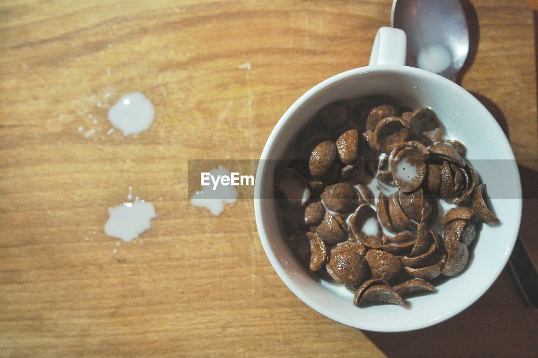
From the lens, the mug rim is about 22.8 centimeters away.
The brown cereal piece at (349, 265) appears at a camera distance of 23.8 centimeters.
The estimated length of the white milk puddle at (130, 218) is 3.0 centimeters.
